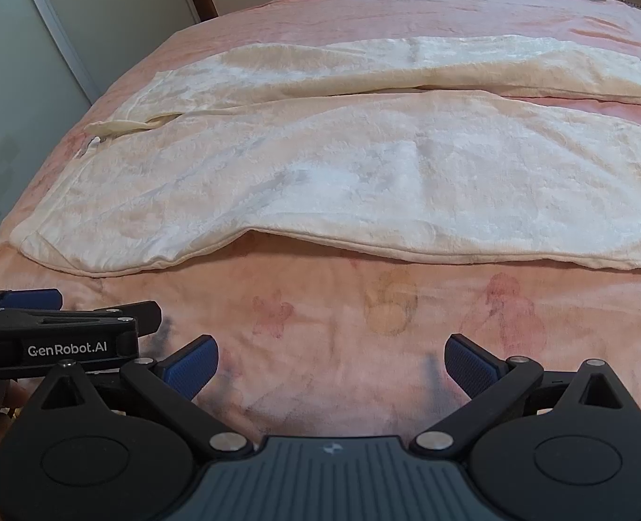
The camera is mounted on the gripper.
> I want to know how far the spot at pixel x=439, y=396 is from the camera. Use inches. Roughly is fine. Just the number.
6
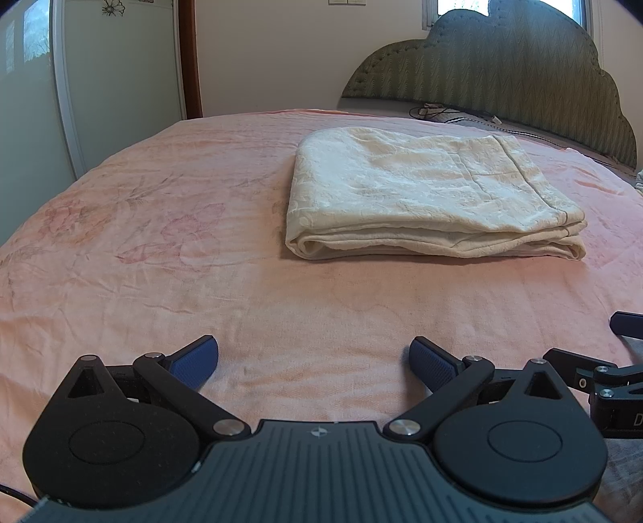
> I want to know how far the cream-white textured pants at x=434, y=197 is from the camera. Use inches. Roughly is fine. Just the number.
8
